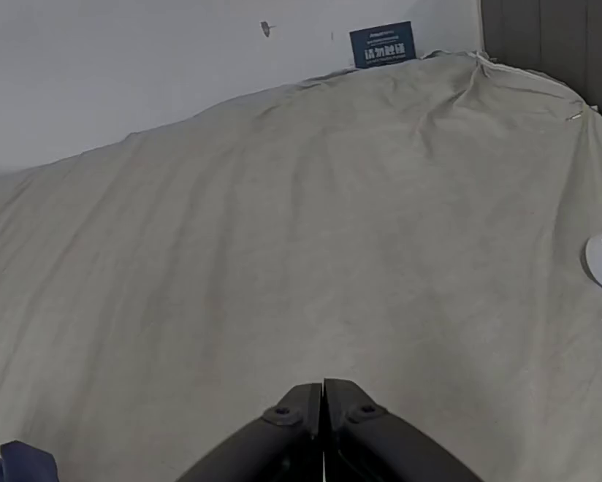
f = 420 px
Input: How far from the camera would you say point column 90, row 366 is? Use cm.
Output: About 42.2 centimeters
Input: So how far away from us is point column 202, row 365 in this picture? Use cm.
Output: About 39.7 centimeters
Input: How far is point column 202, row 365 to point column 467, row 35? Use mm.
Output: About 1133 millimeters
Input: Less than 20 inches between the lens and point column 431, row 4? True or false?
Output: False
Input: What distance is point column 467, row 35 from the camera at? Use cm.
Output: About 104.7 centimeters
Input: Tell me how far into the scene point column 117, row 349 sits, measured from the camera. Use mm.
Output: About 435 millimeters
